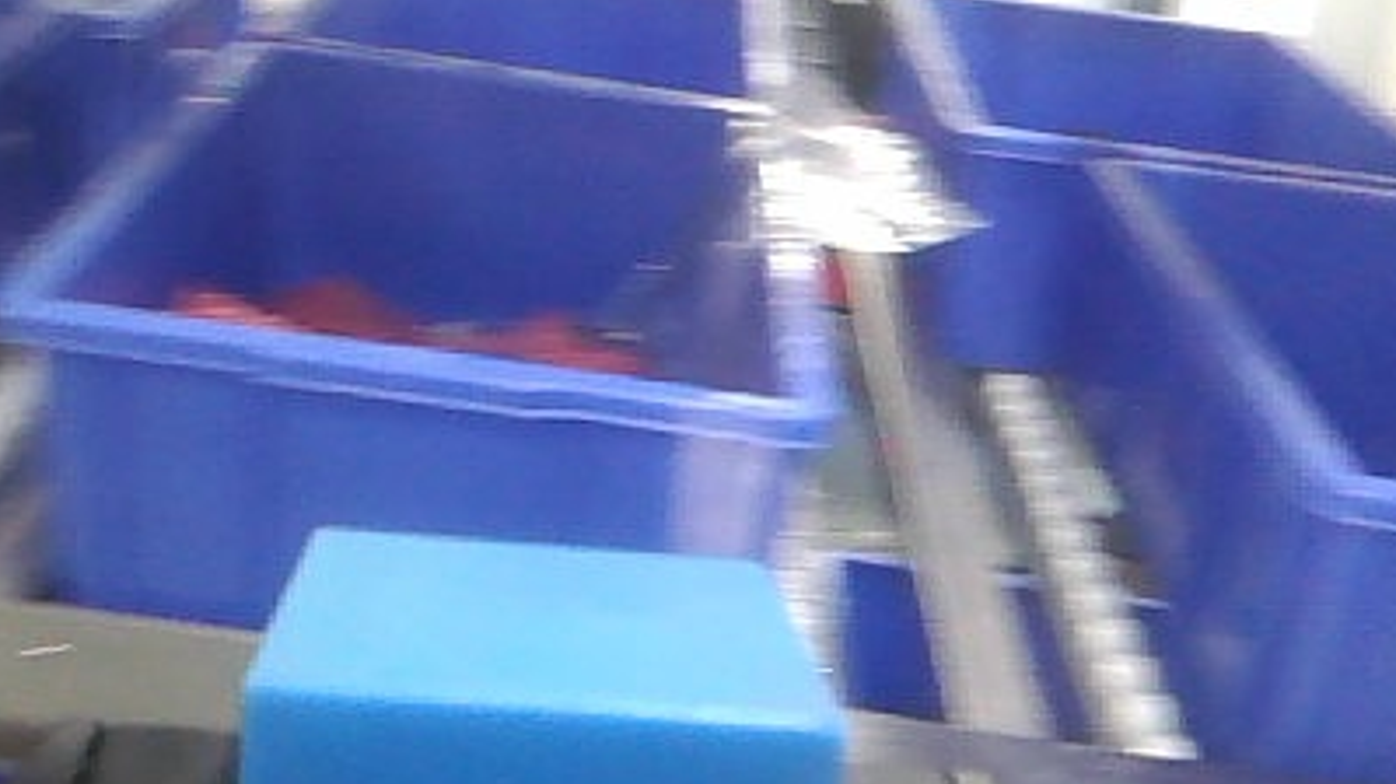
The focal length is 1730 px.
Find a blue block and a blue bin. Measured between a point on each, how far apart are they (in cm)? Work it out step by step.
Blue block: at (544, 771), depth ≈ 9.5 cm
Blue bin: at (491, 194), depth ≈ 115.8 cm
Offset in the image plane ≈ 22.4 cm
Depth offset = 115.8 − 9.5 = 106.3 cm
Straight-line distance = √(offset in the image plane² + depth offset²) = √(22.4² + 106.3²) = 108.6 cm
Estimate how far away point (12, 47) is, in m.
1.08
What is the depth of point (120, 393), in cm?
74.1
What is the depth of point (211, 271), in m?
1.03
